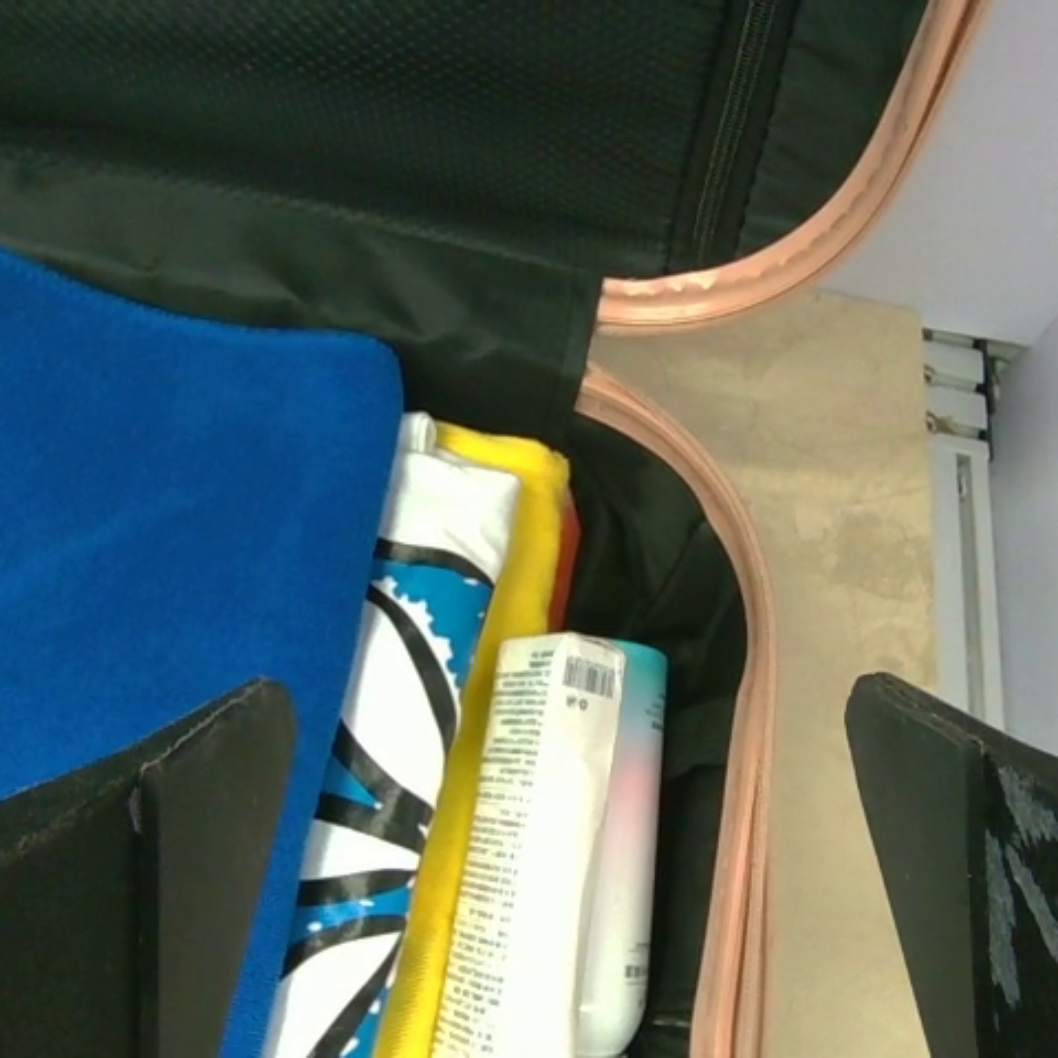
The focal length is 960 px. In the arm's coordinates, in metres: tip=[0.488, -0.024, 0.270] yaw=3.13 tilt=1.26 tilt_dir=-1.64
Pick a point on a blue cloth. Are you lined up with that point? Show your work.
Blue cloth: at (95, 552)
Going straight down, the gripper lands at: (480, 918)
Offset right in the picture ≈ -0.116 m
Offset up in the picture ≈ 0.092 m
Picture right, in the arm's axes = (cos(yaw), sin(yaw)) = (cos(3.13), sin(3.13)) = (-1.000, 0.012)
Picture up, in the arm's axes = (-sin(yaw), cos(yaw)) = (-0.012, -1.000)
Move = offset right · picture right + offset up · picture up = -0.116 · (-1.000, 0.012) + 0.092 · (-0.012, -1.000) = (0.115, -0.093) m
Goal = tip + move = (0.488, -0.024) + (0.115, -0.093) = (0.603, -0.117) m
Length of the move = √(0.115² + (-0.093)²) = 0.148 m
Lined up (within 0.02 m)? 0.148 ≥ 0.02, so no
